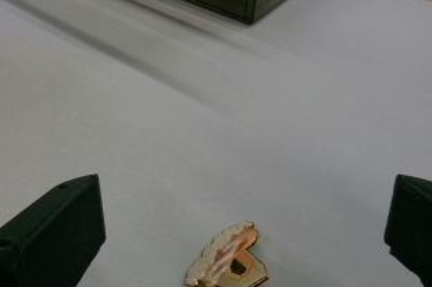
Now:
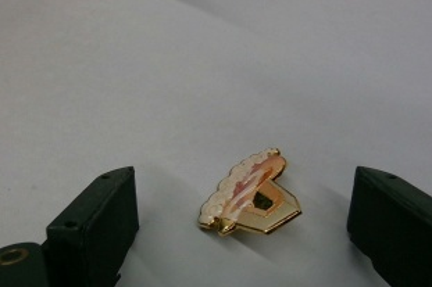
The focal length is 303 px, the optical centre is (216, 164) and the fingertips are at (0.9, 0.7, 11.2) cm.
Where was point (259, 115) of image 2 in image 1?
[238, 192]
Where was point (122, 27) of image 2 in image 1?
[127, 110]
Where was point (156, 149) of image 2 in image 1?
[151, 218]
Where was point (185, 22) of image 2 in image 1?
[180, 109]
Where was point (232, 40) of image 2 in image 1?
[218, 126]
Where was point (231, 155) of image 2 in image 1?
[213, 226]
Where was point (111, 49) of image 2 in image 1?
[117, 129]
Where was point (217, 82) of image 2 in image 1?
[205, 161]
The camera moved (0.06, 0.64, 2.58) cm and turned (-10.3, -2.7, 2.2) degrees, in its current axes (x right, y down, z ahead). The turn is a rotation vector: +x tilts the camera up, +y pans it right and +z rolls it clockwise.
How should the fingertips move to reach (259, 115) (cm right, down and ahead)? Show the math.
Same point in image 1: (238, 192)
Lens distortion: small
With the camera's turn undone = (238, 192) rotated by (10.3, 2.7, -2.2) degrees = (252, 136)
Shift in y = 136 − 115 = 21 px
Pixels from centre = 136 − 164 = -28 px
Depth = (focal length × move down − pixels from centre × move ahead) / shift = (303 × 0.64 − (-28) × 2.58) / 21 = (193.92 − (-72.24)) / 21 = 266.16 / 21 = 12.7 cm
Right of the camera = (x − centre x) × depth / focal length = (259 − 216) × 12.7 / 303 = 1.8 cm
Down from the camera = (y − centre y) × depth / focal length = (115 − 164) × 12.7 / 303 = -2.1 cm
From the fingertips = (right, down, depth) − fingertips = (1.8, -2.1, 12.7) − (0.9, 0.7, 11.2) = (0.9, -2.8, 1.5) cm
Between the fingers? no
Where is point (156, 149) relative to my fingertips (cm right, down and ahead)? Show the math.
Same point in image 1: (151, 218)
Lens distortion: small
With the camera's turn undone = (151, 218) rotated by (10.3, 2.7, -2.2) degrees = (168, 165)
Shift in y = 165 − 149 = 16 px
Pixels from centre = 165 − 164 = 1 px
Depth = (focal length × move down − pixels from centre × move ahead) / shift = (303 × 0.64 − 1 × 2.58) / 16 = (193.92 − 2.58) / 16 = 191.34 / 16 = 12.0 cm
Right of the camera = (x − centre x) × depth / focal length = (156 − 216) × 12.0 / 303 = -2.4 cm
Down from the camera = (y − centre y) × depth / focal length = (149 − 164) × 12.0 / 303 = -0.6 cm
From the fingertips = (right, down, depth) − fingertips = (-2.4, -0.6, 12.0) − (0.9, 0.7, 11.2) = (-3.3, -1.3, 0.8) cm
Between the fingers? maybe
